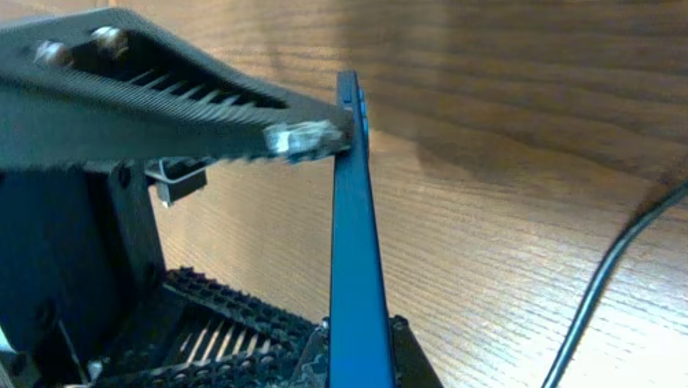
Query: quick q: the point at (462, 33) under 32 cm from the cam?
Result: yes
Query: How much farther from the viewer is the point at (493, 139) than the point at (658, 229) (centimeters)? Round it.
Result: 5 cm
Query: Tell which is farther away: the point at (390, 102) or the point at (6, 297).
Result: the point at (390, 102)
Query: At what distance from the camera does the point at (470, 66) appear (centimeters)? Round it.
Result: 22 cm
